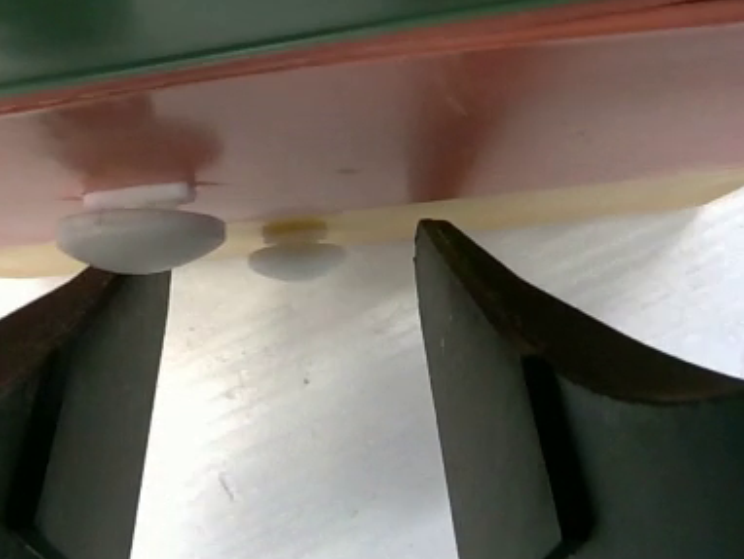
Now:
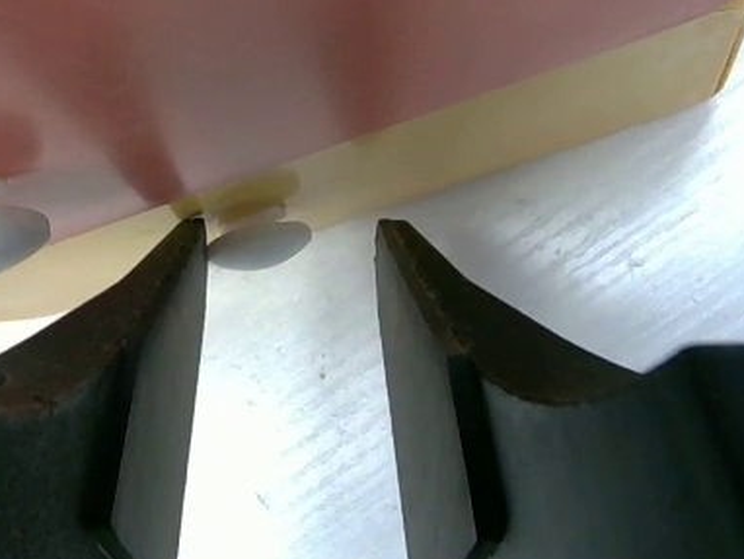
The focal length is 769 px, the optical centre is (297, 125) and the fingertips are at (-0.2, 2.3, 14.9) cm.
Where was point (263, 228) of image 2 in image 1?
[303, 246]
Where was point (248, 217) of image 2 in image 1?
[292, 235]
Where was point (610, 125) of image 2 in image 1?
[615, 207]
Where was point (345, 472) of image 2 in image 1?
[315, 474]
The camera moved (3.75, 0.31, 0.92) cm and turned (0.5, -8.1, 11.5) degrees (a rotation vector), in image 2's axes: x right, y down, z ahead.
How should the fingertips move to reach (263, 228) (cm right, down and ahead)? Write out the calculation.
Match in image 1: (303, 246)
Lens distortion: small
With the camera's turn undone = (303, 246) rotated by (-0.5, 8.1, -11.5) degrees = (437, 240)
Disparity in x = 437 - 263 = 174 px
Pixels from centre = 437 - 297 = 140 px
Depth = (focal length * move right - pixels from centre * move ahead) / disparity = (769 * 3.75 - 140 * 0.92) / 174 = (2883.75 - 128.8) / 174 = 2754.95 / 174 = 15.8 cm
Right of the camera = (x - centre x) * depth / focal length = (263 - 297) * 15.8 / 769 = -0.7 cm
Down from the camera = (y - centre y) * depth / focal length = (228 - 125) * 15.8 / 769 = 2.1 cm
From the fingertips = (right, down, depth) - fingertips = (-0.7, 2.1, 15.8) - (-0.2, 2.3, 14.9) = (-0.5, -0.2, 0.9) cm
Between the fingers? maybe
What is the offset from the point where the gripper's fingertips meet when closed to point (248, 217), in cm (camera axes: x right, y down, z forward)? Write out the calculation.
Match in image 1: (292, 235)
Lens distortion: small
With the camera's turn undone = (292, 235) rotated by (-0.5, 8.1, -11.5) degrees = (424, 231)
Disparity in x = 424 - 248 = 176 px
Pixels from centre = 424 - 297 = 127 px
Depth = (focal length * move right - pixels from centre * move ahead) / disparity = (769 * 3.75 - 127 * 0.92) / 176 = (2883.75 - 116.84) / 176 = 2766.91 / 176 = 15.7 cm
Right of the camera = (x - centre x) * depth / focal length = (248 - 297) * 15.7 / 769 = -1.0 cm
Down from the camera = (y - centre y) * depth / focal length = (217 - 125) * 15.7 / 769 = 1.9 cm
From the fingertips = (right, down, depth) - fingertips = (-1.0, 1.9, 15.7) - (-0.2, 2.3, 14.9) = (-0.8, -0.4, 0.8) cm
Between the fingers? maybe
